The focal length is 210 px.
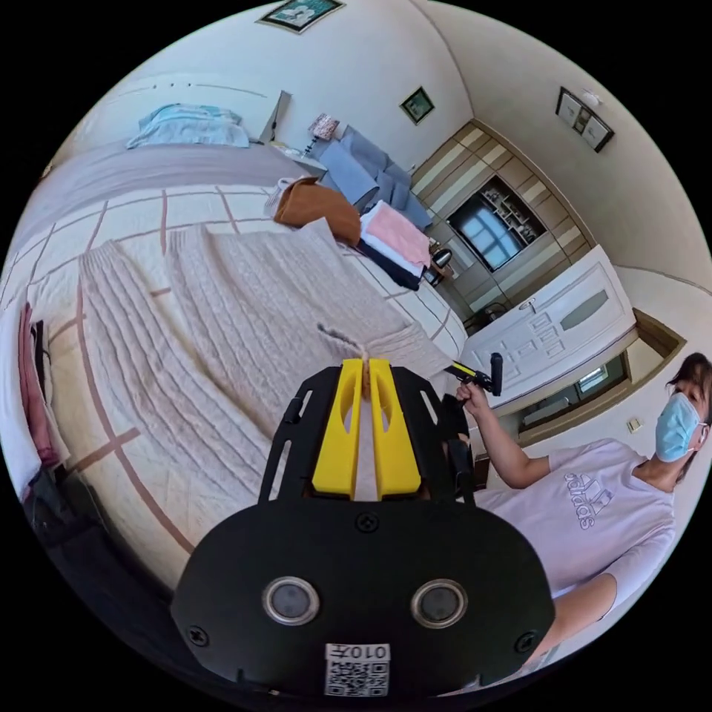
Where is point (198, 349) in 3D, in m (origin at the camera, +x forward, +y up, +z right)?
(0.254, 0.020, -0.235)

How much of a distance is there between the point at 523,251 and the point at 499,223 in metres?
0.676

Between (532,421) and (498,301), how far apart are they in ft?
7.567

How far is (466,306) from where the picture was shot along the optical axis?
143.10 inches

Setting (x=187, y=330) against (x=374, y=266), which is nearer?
(x=187, y=330)

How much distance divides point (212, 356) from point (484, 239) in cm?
444.2

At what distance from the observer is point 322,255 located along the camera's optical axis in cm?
54.6

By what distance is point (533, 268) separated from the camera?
107.12 inches

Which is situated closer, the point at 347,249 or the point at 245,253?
the point at 245,253

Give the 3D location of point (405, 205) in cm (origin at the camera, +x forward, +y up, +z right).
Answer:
(293.4, 272.5, 82.2)

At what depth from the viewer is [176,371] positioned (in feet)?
0.732

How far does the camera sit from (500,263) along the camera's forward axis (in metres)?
3.089

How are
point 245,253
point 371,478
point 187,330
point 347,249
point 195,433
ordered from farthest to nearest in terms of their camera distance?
point 347,249 → point 245,253 → point 371,478 → point 187,330 → point 195,433

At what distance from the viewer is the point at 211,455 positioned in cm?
20.7

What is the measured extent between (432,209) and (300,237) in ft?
13.318

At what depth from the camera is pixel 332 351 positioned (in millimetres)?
398

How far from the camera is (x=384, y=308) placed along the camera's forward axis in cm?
62.4

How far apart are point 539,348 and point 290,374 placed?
2.650 meters

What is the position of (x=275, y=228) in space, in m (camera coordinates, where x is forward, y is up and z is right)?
(0.521, 0.405, -0.247)

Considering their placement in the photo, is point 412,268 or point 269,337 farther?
point 412,268

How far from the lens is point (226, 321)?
30.2 cm

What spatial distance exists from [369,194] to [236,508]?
7.662ft

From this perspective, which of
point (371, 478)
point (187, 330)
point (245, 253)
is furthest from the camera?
point (245, 253)
